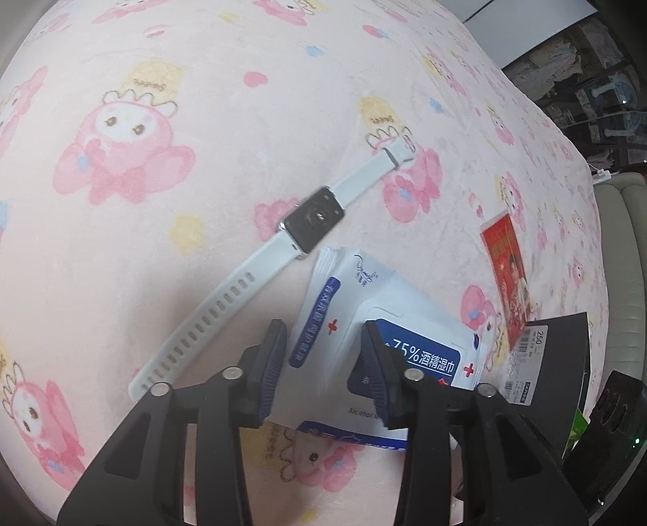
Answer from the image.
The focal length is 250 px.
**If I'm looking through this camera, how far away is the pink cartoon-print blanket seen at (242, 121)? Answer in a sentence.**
It's 119 millimetres away.

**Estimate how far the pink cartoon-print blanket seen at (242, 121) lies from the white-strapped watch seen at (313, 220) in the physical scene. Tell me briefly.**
Approximately 71 millimetres.

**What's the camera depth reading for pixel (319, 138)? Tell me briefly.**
Close to 142 millimetres.

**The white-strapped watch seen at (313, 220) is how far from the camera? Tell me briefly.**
Close to 132 millimetres.

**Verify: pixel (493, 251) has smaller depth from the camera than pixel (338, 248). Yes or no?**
no

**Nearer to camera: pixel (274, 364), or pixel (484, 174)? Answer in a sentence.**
That's pixel (274, 364).

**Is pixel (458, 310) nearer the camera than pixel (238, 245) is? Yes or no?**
no

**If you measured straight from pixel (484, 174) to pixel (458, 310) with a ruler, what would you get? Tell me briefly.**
Just about 165 millimetres.

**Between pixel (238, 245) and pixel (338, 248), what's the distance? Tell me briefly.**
About 54 millimetres apart.

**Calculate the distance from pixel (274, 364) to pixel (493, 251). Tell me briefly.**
About 223 millimetres.

